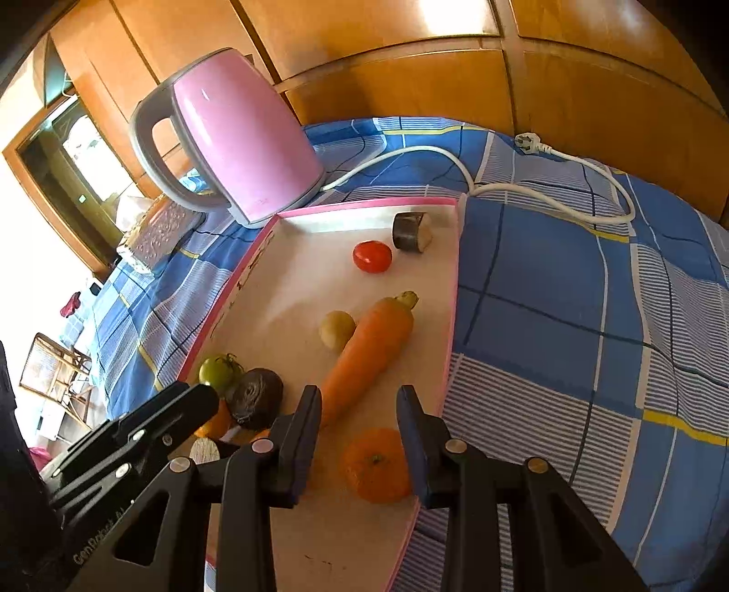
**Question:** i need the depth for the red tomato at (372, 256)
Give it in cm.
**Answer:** Roughly 20.9cm.

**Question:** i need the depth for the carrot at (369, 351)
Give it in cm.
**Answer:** Roughly 16.1cm.

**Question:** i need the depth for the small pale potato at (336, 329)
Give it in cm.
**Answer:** Roughly 19.0cm.

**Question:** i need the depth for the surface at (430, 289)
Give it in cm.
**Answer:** Roughly 19.7cm.

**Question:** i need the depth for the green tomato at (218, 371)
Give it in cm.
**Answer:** Roughly 17.8cm.

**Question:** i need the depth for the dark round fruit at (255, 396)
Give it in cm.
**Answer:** Roughly 16.3cm.

